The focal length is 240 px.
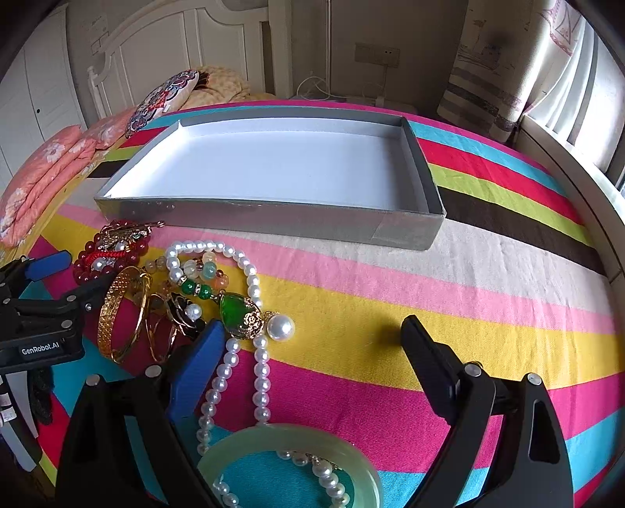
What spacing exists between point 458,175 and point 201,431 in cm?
29.6

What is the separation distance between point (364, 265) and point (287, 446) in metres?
0.107

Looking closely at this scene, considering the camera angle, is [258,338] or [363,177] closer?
[258,338]

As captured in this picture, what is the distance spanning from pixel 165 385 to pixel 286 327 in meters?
0.062

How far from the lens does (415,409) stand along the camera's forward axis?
0.092 meters

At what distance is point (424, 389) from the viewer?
0.080 metres

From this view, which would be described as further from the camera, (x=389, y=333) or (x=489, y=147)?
(x=489, y=147)

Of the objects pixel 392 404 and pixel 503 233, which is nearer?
pixel 392 404

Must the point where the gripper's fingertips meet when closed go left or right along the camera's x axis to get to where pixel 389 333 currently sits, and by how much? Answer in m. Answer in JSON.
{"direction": "right", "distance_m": 0.038}

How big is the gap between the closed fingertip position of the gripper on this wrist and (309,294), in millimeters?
18

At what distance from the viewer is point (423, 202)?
0.157 metres

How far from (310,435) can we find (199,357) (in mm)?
52

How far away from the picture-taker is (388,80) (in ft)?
2.436

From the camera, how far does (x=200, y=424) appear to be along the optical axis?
8.6 cm

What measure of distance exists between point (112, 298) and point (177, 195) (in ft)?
0.357

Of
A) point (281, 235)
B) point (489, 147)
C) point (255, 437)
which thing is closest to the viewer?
point (255, 437)

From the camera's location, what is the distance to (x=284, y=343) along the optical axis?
11.6cm

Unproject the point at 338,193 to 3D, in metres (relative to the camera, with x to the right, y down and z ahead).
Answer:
(0.019, -0.050, 0.178)

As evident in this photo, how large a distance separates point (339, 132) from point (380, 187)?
11.4cm

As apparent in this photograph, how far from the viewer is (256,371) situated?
0.104 metres

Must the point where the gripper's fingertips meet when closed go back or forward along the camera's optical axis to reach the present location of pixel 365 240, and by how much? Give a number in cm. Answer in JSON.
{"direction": "forward", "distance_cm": 2.1}

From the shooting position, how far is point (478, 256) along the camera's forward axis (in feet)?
0.481

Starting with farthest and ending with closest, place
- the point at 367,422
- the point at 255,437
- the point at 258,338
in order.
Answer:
the point at 258,338 → the point at 367,422 → the point at 255,437

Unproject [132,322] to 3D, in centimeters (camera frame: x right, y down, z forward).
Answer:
(-11.6, 4.1, 11.8)

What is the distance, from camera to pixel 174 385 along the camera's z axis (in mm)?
61

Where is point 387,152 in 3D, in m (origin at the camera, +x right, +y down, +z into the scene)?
(0.075, -0.110, 0.223)

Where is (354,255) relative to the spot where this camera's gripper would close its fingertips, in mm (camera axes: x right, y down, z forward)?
(24, -38, 19)
